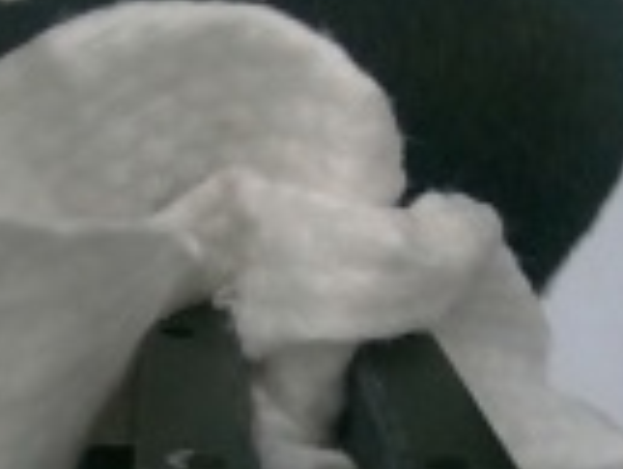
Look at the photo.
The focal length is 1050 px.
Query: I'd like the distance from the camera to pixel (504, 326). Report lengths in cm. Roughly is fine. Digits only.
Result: 11
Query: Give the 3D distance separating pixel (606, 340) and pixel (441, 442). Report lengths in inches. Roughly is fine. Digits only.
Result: 11
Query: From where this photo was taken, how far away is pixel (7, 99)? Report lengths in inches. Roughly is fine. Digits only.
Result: 3
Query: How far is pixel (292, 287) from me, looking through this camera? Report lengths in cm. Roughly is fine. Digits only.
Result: 9
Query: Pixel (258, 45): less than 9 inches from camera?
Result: yep
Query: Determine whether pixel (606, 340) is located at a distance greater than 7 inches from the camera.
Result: yep
